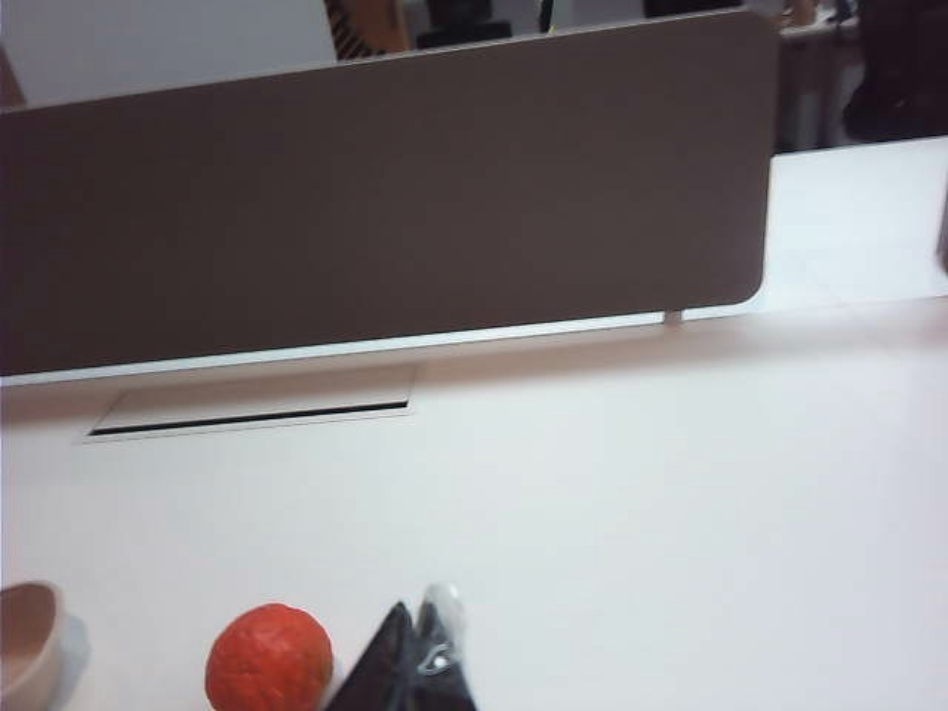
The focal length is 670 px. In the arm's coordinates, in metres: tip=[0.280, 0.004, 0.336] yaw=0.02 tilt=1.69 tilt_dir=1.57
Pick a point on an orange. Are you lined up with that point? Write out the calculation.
Orange: pixel (271, 658)
Going straight down, the gripper lands: below the image
Error right in the image: about -0.156 m
Error up in the image: about 0.214 m
Image right, in the arm's axes = (cos(yaw), sin(yaw)) = (cos(0.02), sin(0.02)) = (1.000, 0.020)
Image up, in the arm's axes = (-sin(yaw), cos(yaw)) = (-0.020, 1.000)
Move = error right * image right + error up * image up = -0.156 * (1.000, 0.020) + 0.214 * (-0.020, 1.000) = (-0.160, 0.211) m
Goal = tip + move = (0.280, 0.004) + (-0.160, 0.211) = (0.120, 0.215) m
Length of the move = sqrt((-0.160)^2 + 0.211^2) = 0.265 m
Lined up (within 0.02 m)? 0.265 >= 0.02, so no
